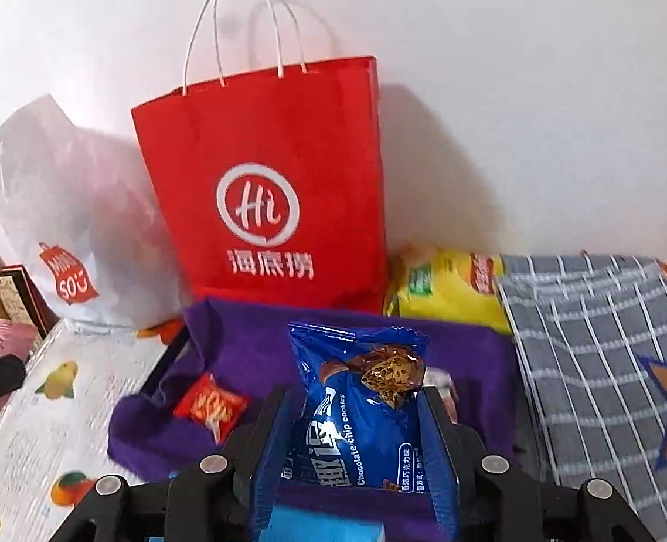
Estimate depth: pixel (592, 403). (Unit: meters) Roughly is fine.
about 0.24 meters
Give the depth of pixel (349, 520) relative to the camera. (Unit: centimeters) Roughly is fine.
about 18 centimeters
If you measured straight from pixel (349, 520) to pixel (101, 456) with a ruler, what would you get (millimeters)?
about 267 millimeters
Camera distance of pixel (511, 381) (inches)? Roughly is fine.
about 11 inches
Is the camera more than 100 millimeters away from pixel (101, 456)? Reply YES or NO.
YES
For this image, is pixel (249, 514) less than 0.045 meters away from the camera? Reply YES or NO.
NO
